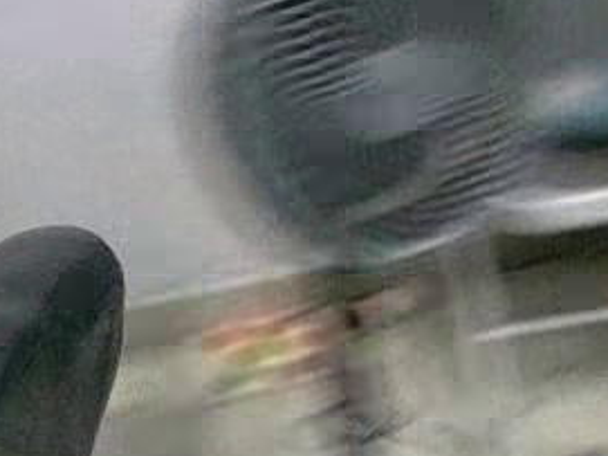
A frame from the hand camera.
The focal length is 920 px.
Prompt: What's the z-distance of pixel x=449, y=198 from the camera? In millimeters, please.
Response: 676 mm.

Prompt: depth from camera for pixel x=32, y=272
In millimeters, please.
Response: 83 mm.

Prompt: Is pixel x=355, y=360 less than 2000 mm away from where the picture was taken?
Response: Yes.

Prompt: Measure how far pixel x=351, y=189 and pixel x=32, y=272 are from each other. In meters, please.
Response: 0.575 m.

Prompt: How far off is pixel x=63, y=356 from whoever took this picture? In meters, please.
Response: 0.080 m.

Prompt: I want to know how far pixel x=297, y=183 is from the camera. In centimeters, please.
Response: 63.7 cm.

